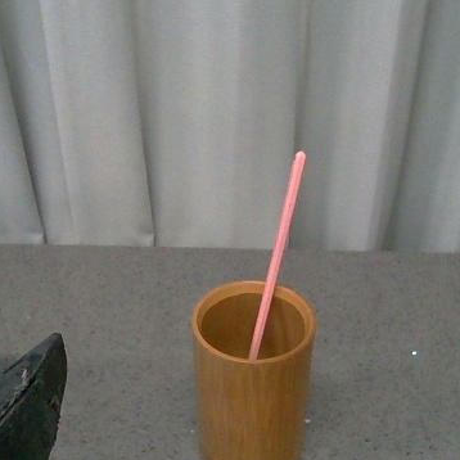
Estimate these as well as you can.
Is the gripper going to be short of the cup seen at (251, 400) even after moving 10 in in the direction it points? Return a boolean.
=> false
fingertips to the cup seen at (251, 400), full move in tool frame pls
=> 0.3 in right; 7.2 in down; 5.9 in forward
